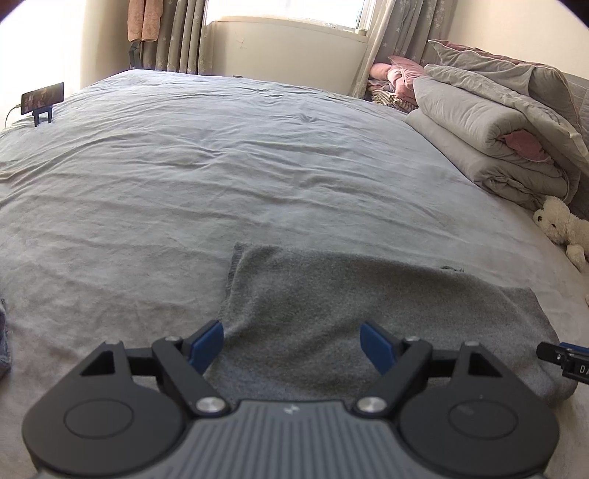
- How do the grey knitted garment at (331, 313) and the grey wrinkled bed sheet at (184, 165) compare, which is closer to the camera?
= grey knitted garment
- What distance separates point (143, 204) from the camera in cm?
= 27
- Which sits closer to the camera, point (287, 48) or point (117, 206), in this frame?
= point (117, 206)
- Give me the depth of point (340, 376). Measure in cm.
= 15
- Now determine: point (445, 138) or point (497, 274), which is farther from the camera?
= point (445, 138)
- Camera distance of point (123, 223) in cm?
= 24
